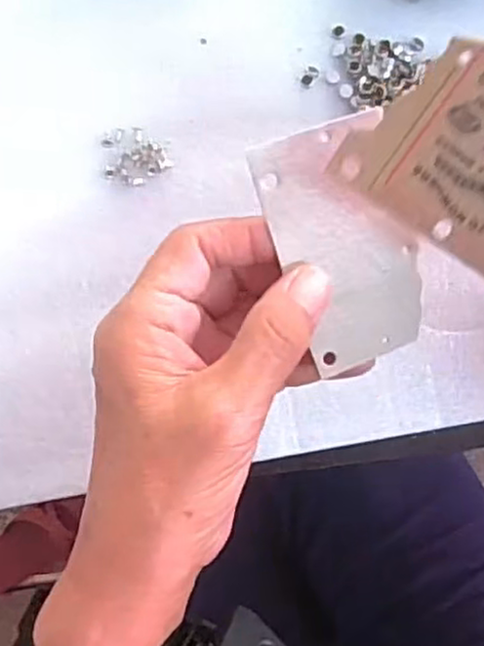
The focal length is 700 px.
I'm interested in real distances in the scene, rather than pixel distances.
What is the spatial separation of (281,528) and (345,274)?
0.289 m

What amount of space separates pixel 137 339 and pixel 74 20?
0.213 meters

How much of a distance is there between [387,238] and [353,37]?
14.1 cm

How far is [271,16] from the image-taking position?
0.359 metres

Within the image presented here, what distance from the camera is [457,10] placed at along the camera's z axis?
350mm

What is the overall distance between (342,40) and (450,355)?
0.537 feet

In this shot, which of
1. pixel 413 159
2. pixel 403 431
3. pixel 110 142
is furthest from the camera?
pixel 110 142

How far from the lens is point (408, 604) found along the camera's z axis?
43.3 centimetres

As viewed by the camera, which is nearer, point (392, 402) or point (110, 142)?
point (392, 402)

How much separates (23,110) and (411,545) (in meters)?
0.339

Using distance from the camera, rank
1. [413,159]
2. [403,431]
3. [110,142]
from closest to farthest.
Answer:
[413,159] → [403,431] → [110,142]

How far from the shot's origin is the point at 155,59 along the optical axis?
1.181 ft

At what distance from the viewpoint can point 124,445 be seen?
0.227m

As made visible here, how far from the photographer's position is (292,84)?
34.9 centimetres

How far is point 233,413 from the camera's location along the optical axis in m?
0.217

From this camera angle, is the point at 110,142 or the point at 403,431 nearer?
the point at 403,431

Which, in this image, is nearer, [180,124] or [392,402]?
[392,402]

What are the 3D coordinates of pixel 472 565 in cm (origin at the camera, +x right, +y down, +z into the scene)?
(14.9, 15.6, 43.1)

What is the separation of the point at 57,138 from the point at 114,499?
0.637ft

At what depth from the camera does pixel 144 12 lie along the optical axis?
1.202 feet

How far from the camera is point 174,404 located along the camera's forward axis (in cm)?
22.2

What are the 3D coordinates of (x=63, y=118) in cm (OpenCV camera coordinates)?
(-8.5, -9.7, 34.9)

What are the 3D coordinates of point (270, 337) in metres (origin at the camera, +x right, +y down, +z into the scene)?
(0.010, 0.005, 0.226)
